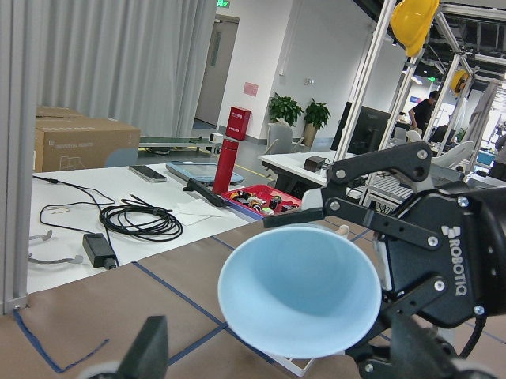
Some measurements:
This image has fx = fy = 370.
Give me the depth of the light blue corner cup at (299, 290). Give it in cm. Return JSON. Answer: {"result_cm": 23.4}
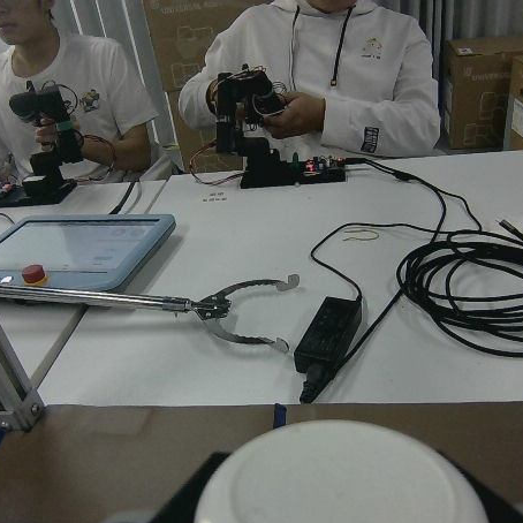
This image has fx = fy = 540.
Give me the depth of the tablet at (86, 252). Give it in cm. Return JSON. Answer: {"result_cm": 80.5}
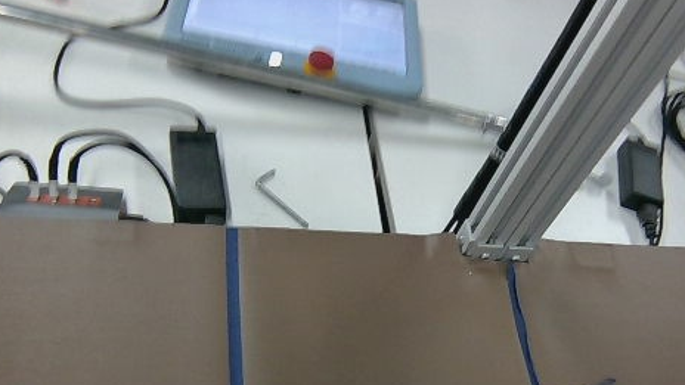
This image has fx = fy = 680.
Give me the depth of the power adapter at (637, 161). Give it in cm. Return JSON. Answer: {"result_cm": 85.8}
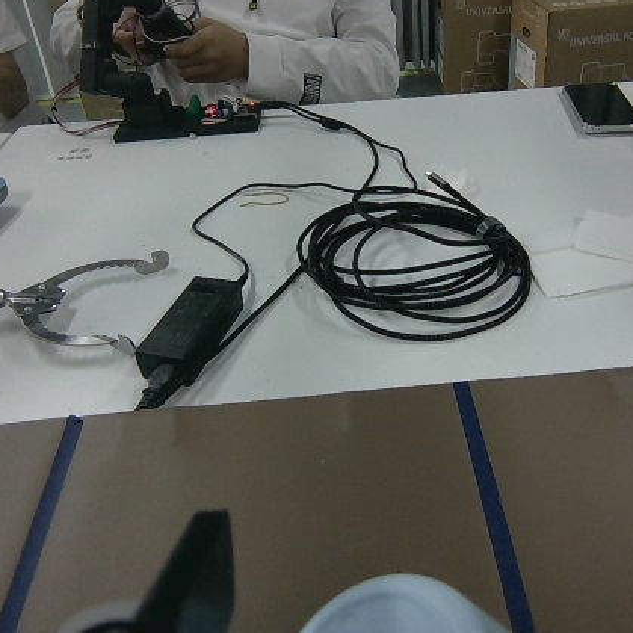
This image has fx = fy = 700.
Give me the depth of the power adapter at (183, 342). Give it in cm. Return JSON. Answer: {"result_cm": 55.8}
